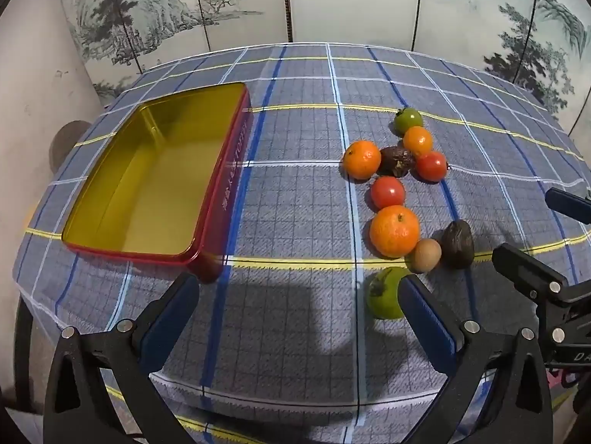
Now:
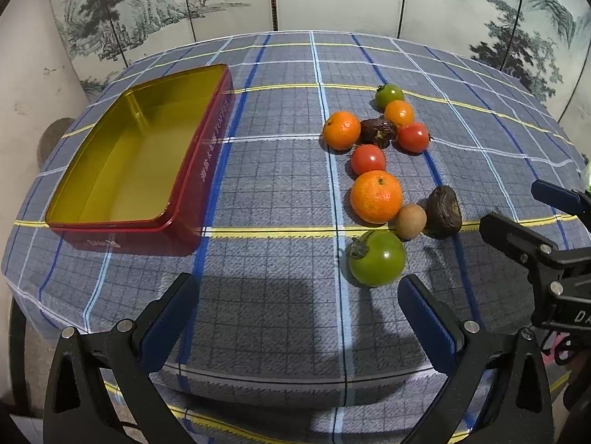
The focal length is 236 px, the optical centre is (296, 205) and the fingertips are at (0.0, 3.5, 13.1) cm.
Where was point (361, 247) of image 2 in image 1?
[379, 285]
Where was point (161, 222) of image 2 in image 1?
[186, 256]
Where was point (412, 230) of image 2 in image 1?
[427, 265]
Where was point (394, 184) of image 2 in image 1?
[412, 220]
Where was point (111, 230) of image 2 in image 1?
[134, 259]
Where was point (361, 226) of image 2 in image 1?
[379, 259]
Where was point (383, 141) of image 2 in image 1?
[402, 171]
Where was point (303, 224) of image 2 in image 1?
[323, 256]
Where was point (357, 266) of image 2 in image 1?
[374, 301]
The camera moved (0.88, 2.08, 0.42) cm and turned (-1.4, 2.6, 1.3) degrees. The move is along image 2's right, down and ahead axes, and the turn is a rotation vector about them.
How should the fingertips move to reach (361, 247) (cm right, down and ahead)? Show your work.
In image 1: (379, 285)
Lens distortion: too large to triangulate
Depth ≈ 13.5 cm
Right of the camera = (x - centre x) * depth / focal length = (361 - 296) * 13.5 / 236 = 3.7 cm
Down from the camera = (y - centre y) * depth / focal length = (247 - 205) * 13.5 / 236 = 2.4 cm
From the fingertips = (right, down, depth) - fingertips = (3.7, 2.4, 13.5) - (0.0, 3.5, 13.1) = (3.7, -1.1, 0.4) cm
Is that point where the fingertips would close? maybe
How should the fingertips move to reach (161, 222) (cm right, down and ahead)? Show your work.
In image 1: (186, 256)
Lens distortion: too large to triangulate
Depth ≈ 13.0 cm
Right of the camera ≈ -8.5 cm
Down from the camera ≈ 1.0 cm
From the fingertips = (right, down, depth) - fingertips = (-8.5, 1.0, 13.0) - (0.0, 3.5, 13.1) = (-8.5, -2.5, -0.1) cm
Is that point where the fingertips would close? no
